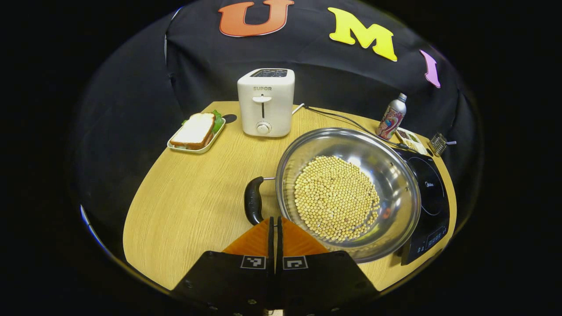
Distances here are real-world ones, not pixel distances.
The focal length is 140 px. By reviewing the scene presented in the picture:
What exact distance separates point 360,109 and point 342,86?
0.520 ft

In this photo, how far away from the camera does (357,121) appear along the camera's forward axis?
409mm

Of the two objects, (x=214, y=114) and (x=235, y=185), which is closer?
(x=235, y=185)

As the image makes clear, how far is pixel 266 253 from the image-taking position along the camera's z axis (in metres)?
0.079

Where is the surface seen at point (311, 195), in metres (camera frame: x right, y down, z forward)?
(0.050, 0.065, 0.218)

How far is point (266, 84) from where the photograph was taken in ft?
0.694

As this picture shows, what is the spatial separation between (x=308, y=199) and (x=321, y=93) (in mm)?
479

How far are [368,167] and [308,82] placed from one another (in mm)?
414

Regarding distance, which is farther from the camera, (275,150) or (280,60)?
(280,60)

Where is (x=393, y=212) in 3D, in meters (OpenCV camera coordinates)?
(0.213, 0.111, 0.182)

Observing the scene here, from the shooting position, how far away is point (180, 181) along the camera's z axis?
22.1 cm

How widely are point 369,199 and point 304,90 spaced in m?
0.481

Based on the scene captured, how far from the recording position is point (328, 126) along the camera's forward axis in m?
0.375

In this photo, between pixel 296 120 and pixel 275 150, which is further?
pixel 296 120

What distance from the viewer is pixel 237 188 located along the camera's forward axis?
0.226 m

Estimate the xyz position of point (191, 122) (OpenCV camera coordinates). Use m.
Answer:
(-0.222, -0.108, 0.286)

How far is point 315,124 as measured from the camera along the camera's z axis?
1.225 feet

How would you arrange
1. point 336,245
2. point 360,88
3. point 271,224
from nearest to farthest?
point 271,224 < point 336,245 < point 360,88

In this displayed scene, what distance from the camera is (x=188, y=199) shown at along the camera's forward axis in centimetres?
19.9

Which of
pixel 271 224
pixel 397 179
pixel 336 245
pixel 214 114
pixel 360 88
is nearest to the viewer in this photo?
pixel 271 224

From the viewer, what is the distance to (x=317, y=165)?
255mm

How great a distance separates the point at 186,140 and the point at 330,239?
0.342 metres

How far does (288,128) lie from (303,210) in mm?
198
